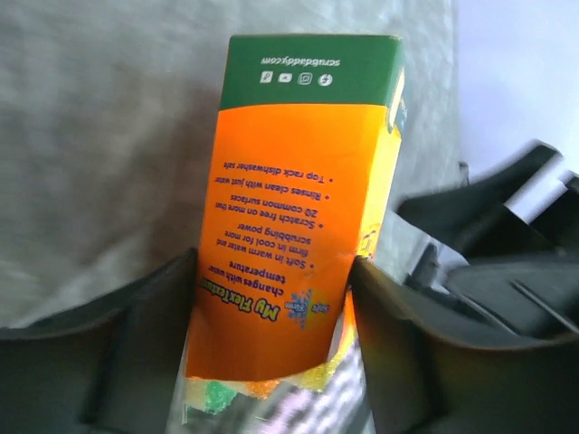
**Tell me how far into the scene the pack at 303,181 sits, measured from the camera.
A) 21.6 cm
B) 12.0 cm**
B) 12.0 cm

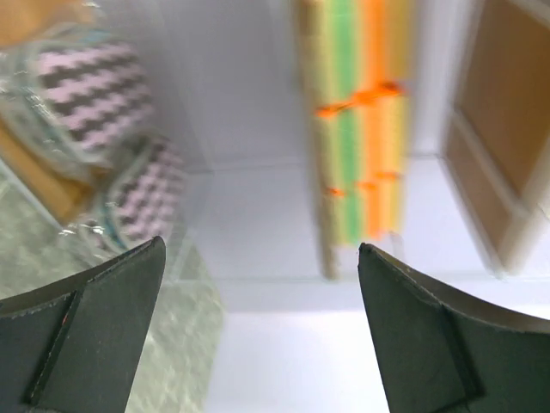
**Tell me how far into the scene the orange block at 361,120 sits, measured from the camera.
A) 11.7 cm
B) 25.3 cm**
B) 25.3 cm

